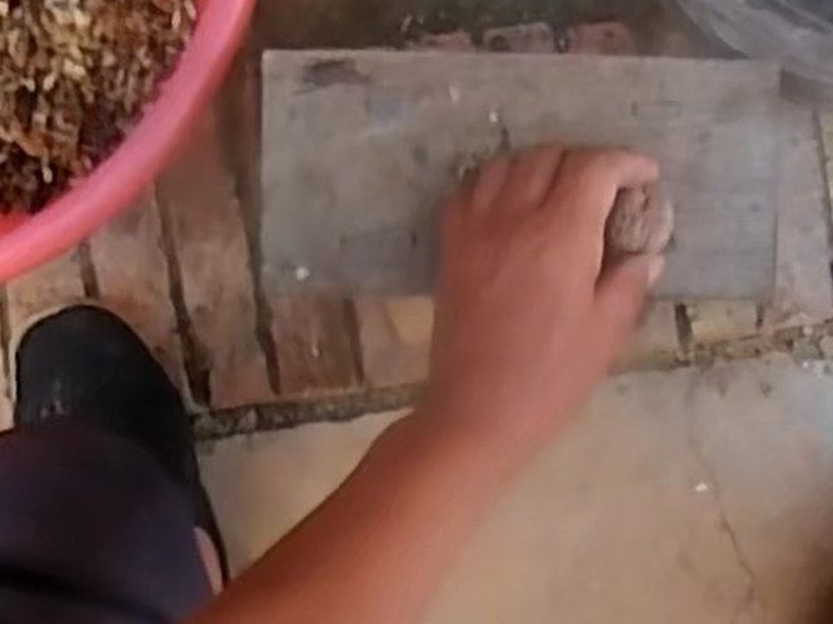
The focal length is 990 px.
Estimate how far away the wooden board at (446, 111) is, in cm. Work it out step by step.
Endpoints: (256, 169), (781, 179)
Physical span ≈ 26.1 cm
Apparent span = √((781 - 256)² + (179 - 169)²) = 525 px
Depth = focal length · physical span / apparent span = 990 · 26.1 / 525 = 49.2 cm
